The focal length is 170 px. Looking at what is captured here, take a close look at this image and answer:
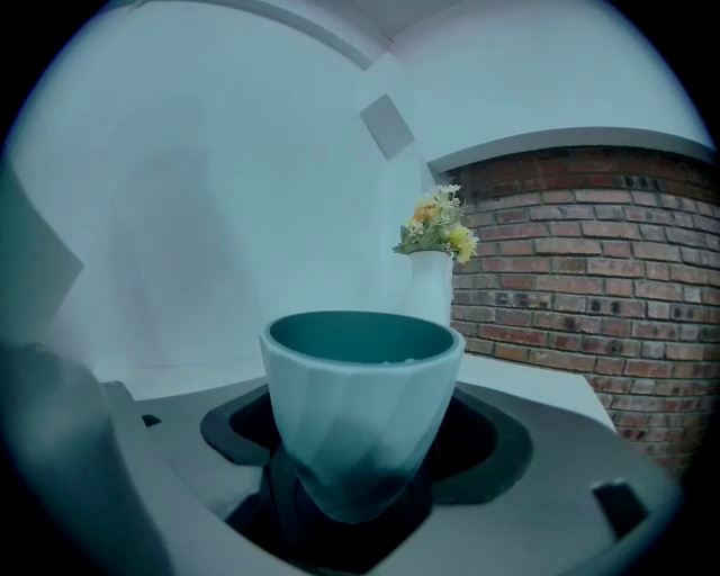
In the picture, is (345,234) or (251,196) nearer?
(251,196)

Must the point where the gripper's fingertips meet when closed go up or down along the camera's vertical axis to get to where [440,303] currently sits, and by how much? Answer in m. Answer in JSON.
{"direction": "up", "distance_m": 0.025}

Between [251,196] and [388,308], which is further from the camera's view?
[388,308]

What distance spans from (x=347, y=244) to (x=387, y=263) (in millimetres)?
163

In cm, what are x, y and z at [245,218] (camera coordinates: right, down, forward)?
(-25.6, -15.5, 32.0)

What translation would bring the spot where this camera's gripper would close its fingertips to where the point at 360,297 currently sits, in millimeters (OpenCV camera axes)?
(6, -23, 441)

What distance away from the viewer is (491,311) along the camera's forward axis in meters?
0.497

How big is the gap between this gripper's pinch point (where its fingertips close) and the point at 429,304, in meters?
0.233

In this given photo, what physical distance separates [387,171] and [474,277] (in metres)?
0.527

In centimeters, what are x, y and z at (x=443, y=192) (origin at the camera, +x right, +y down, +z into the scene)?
(14.1, -16.3, 25.1)

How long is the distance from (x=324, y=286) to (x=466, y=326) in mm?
519

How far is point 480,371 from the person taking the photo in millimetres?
294

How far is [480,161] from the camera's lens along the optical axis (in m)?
0.497

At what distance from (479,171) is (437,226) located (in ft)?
1.813

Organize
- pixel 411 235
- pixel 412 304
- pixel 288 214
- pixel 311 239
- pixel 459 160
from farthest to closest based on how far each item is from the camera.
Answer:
pixel 459 160 → pixel 311 239 → pixel 288 214 → pixel 412 304 → pixel 411 235

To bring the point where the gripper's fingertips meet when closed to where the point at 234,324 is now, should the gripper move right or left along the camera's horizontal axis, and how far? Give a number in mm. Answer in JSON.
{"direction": "left", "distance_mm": 266}

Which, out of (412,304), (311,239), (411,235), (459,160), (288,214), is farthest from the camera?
(459,160)

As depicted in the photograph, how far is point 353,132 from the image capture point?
19.52 inches

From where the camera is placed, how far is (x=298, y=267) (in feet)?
1.346

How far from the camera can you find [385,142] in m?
0.549

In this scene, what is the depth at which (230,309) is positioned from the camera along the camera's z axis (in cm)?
30.8

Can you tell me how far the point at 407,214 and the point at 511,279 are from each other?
1.347 ft

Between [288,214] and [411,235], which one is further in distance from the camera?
[288,214]

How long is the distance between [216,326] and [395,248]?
409 millimetres

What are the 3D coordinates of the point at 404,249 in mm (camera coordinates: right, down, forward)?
(83, -75, 314)

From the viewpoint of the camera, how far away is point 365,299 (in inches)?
22.03

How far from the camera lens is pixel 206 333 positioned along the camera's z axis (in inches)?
10.75
